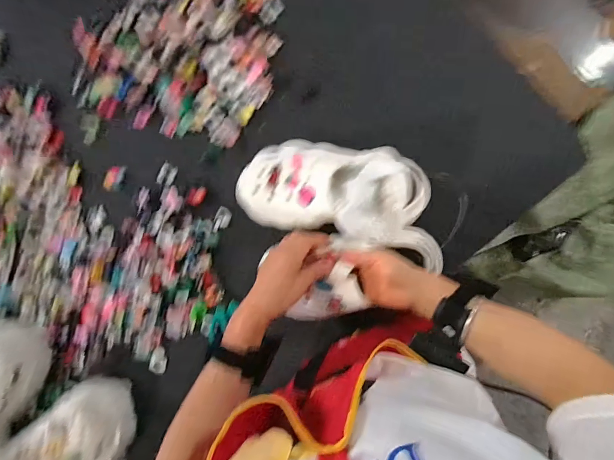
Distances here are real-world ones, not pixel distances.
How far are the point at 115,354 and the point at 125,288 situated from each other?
11.2cm

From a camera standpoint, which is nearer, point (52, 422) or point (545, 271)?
point (52, 422)

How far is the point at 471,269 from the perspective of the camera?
72.3 cm

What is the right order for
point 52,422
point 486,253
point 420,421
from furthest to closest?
point 486,253, point 52,422, point 420,421

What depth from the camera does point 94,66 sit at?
0.675 metres

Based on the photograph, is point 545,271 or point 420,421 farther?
point 545,271

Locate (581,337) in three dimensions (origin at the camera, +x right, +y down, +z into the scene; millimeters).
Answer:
(968, 377, 1184)

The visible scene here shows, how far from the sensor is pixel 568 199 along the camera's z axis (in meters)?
0.688

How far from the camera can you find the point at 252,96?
0.636 m

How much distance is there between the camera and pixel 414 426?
0.733 ft

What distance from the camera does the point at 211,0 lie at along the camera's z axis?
2.144 feet

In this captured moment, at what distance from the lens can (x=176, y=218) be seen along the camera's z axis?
63.3cm

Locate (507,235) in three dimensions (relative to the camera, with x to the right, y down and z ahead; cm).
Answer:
(40.7, 1.1, 70.9)

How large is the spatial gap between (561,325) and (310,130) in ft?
3.955

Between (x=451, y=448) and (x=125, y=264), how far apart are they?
581 mm

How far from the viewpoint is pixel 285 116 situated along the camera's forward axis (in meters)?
0.625

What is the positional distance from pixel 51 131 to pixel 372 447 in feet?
2.470

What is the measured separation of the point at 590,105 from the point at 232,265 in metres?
0.701

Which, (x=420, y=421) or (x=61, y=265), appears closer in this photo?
(x=420, y=421)

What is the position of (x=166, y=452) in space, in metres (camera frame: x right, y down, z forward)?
(-0.140, 0.226, 0.368)

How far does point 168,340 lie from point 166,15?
532mm

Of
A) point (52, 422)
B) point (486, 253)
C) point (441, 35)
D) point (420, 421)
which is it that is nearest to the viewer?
point (420, 421)

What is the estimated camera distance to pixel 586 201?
0.684 m
